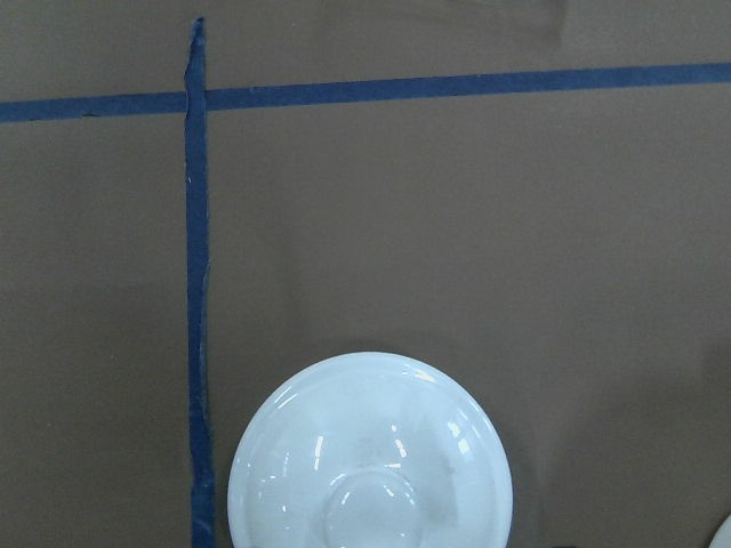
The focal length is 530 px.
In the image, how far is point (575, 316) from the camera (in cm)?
22.5

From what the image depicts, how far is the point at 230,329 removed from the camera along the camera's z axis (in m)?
0.221

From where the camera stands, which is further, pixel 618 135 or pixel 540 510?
pixel 618 135

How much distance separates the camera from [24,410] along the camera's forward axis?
21.5 centimetres

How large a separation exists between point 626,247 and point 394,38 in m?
0.139

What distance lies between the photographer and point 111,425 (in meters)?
0.215

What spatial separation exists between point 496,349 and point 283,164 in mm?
121

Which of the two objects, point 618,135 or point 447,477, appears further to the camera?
point 618,135

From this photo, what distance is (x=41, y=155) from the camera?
231 mm

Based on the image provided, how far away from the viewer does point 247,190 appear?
0.230 metres

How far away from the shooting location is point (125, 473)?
0.212 meters

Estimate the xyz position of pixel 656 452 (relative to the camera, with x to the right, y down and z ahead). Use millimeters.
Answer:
(119, 72, 217)

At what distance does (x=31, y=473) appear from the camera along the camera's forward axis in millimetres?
212

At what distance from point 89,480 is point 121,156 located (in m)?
0.135

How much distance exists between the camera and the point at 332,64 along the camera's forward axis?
9.43 inches

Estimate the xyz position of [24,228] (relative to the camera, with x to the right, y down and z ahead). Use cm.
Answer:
(-14.6, -2.1, 22.6)

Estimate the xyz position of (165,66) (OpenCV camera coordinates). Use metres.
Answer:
(-0.090, -0.094, 0.238)

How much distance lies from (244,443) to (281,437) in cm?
1.4

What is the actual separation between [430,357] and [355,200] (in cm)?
7.4

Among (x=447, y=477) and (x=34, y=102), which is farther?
(x=34, y=102)

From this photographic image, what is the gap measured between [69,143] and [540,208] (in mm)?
208
